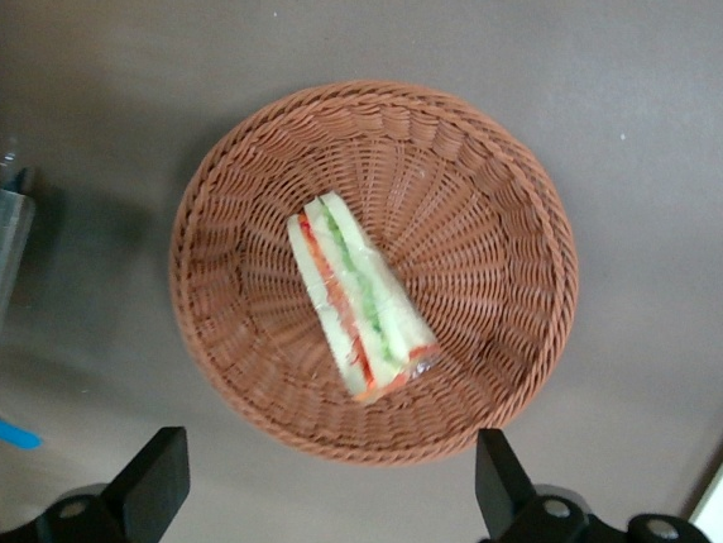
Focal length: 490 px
### If an opening were sized for the basket at (496,194) but the sandwich needed to pass through, would it be too narrow or too wide?
[a] too narrow [b] too wide
[b] too wide

### Which one would leave less free room on a small plate if set down on it, the sandwich or the basket at (496,194)?
[a] the basket [b] the sandwich
[a] the basket

